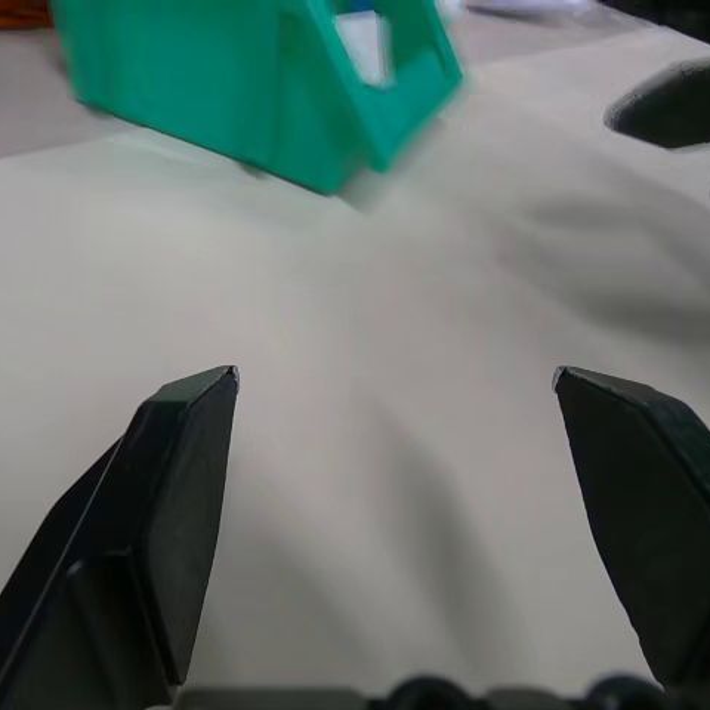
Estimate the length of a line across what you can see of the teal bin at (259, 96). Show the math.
True size ≈ 17.5 cm
Edges: (77, 96), (448, 96)
Size in the image = 448 − 77 = 371 px
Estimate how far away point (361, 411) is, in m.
0.170
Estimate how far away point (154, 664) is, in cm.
6.7
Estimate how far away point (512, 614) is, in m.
0.131
